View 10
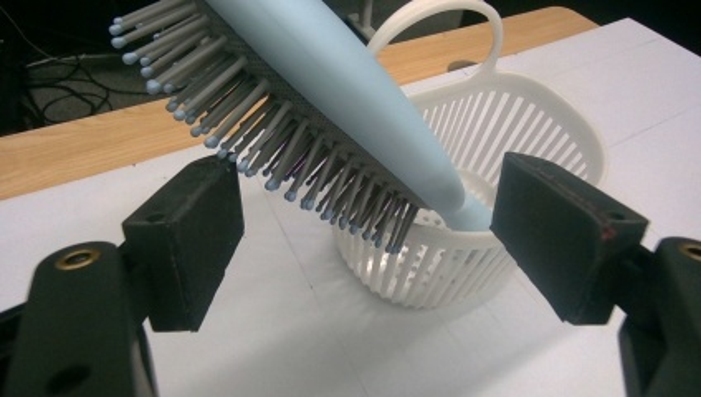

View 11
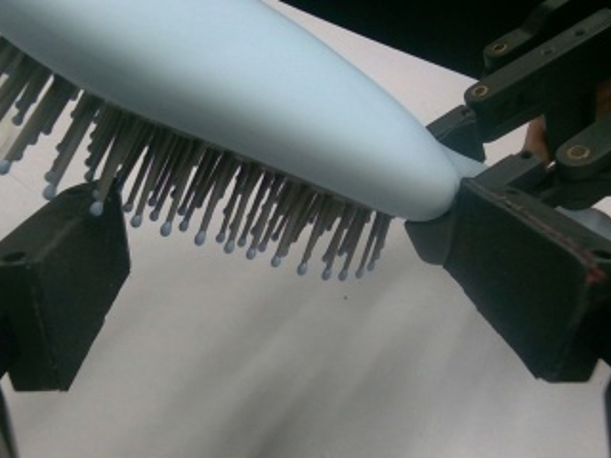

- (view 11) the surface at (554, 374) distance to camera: 7.9 cm
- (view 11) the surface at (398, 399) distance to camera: 16.3 cm
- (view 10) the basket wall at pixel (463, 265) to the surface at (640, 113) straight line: 32.0 cm
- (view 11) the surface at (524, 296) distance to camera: 8.4 cm
